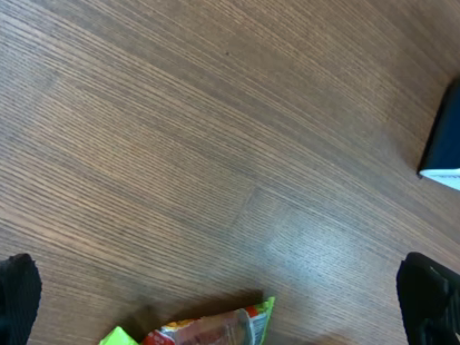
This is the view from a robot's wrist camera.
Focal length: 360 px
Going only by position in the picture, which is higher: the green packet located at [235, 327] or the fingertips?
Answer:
the fingertips
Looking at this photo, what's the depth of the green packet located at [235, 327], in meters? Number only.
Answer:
0.271
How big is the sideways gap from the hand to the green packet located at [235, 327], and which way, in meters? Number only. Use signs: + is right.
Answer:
+0.012
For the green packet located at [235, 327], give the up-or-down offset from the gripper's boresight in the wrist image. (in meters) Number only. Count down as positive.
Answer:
+0.170
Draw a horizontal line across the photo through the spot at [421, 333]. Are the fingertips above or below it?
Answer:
above
